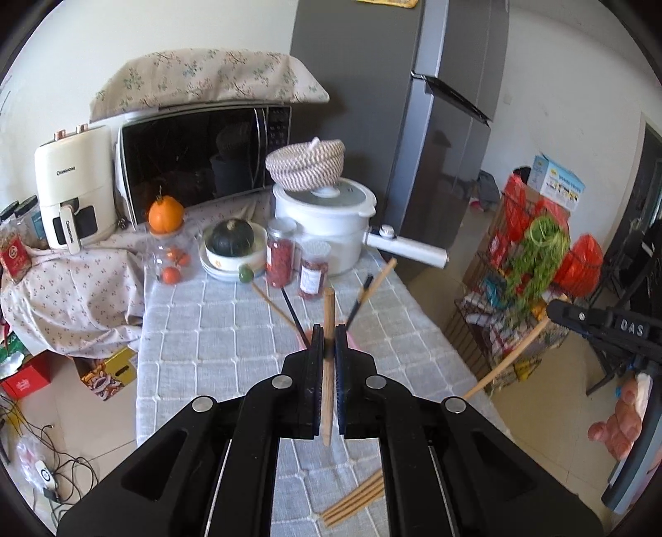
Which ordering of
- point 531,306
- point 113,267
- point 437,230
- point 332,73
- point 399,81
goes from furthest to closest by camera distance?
point 437,230 > point 332,73 > point 399,81 > point 113,267 > point 531,306

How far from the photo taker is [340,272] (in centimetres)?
60.9

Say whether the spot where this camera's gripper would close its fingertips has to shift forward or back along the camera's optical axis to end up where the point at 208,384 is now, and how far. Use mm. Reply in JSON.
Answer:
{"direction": "forward", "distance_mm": 225}

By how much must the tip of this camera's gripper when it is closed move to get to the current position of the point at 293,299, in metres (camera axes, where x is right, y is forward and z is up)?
(-0.079, 0.411, -0.028)

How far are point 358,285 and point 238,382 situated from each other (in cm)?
35.0

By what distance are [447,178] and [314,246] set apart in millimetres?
626

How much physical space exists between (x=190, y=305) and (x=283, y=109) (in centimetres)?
54.6

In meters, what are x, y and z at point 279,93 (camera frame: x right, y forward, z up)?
(-0.128, 0.521, 0.445)

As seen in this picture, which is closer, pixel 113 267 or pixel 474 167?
pixel 113 267

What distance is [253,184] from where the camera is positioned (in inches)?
26.28

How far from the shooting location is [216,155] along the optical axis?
53.8 centimetres

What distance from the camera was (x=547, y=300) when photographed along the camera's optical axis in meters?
0.44

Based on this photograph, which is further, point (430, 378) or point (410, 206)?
point (410, 206)

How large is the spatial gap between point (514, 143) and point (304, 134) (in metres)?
2.41

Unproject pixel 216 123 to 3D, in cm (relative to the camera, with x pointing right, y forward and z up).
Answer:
(-27.0, 48.5, 34.6)

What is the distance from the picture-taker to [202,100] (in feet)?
1.37

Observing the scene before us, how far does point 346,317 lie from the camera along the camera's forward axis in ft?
1.71

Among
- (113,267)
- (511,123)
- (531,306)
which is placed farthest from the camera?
(511,123)

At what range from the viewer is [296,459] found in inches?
11.22

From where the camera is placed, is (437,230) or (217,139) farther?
(437,230)

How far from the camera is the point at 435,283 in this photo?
3.851 feet

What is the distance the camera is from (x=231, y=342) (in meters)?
0.43

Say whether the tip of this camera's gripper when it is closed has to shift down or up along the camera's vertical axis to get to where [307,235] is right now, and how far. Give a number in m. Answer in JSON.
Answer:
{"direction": "up", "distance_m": 0.106}

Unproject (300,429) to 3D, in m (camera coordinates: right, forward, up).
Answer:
(-0.009, 0.062, -0.045)

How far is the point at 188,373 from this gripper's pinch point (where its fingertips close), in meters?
0.36

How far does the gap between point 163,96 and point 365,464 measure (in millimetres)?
738

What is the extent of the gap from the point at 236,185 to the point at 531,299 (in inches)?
30.27
